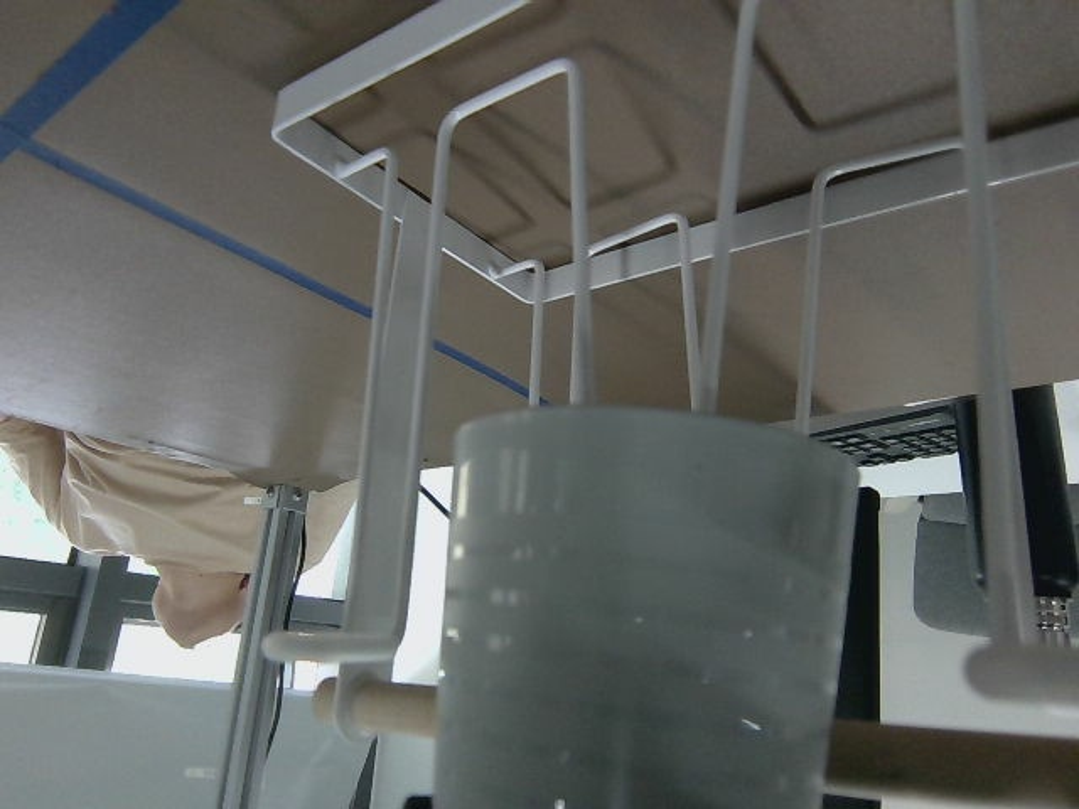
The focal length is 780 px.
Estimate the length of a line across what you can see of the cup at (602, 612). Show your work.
Physical span ≈ 6.2 cm
Opposite edges: (445, 603), (842, 626)
Span in the image = √((842 − 445)² + (626 − 603)²) = 398 px
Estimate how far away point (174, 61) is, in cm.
22.1
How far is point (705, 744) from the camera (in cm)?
10.5
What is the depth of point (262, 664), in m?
0.705
